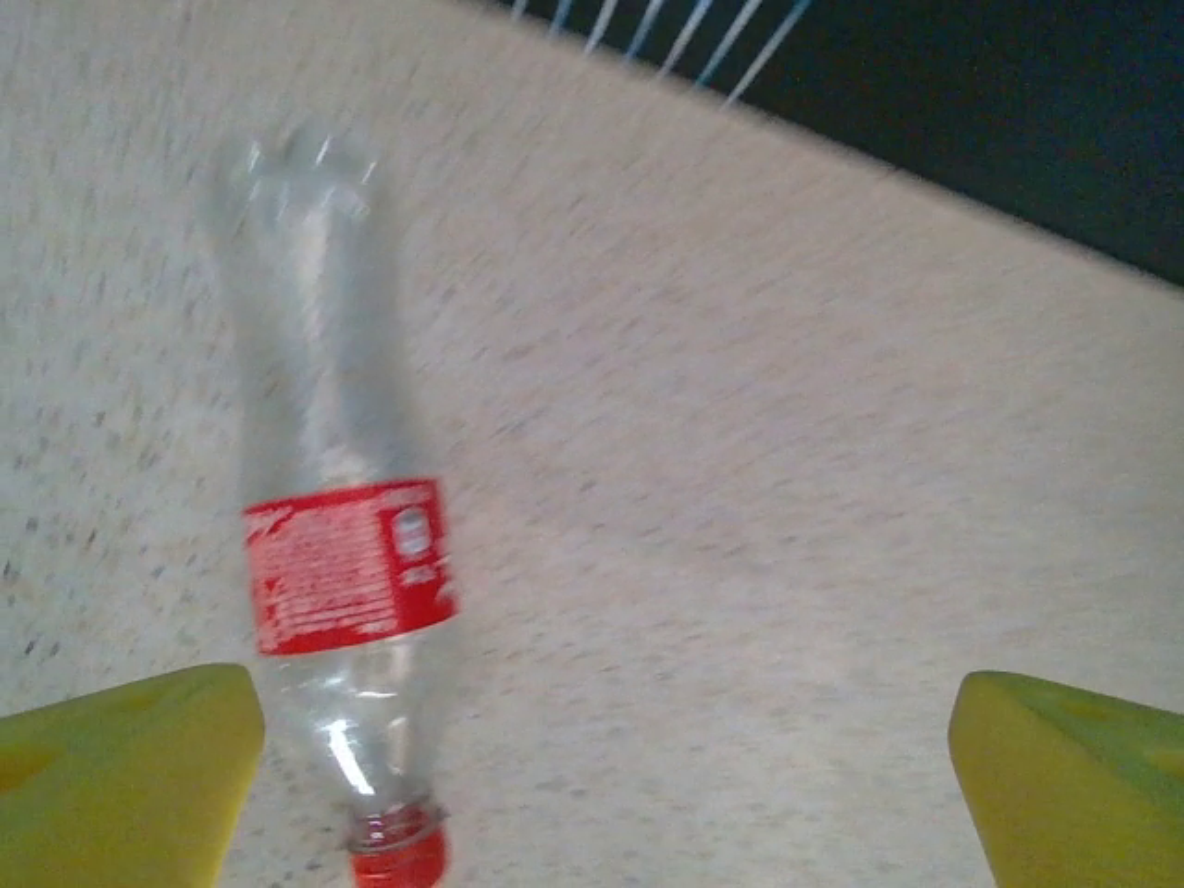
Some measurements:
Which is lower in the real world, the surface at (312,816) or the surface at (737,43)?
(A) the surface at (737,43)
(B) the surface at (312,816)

B

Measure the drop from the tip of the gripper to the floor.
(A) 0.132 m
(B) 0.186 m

B

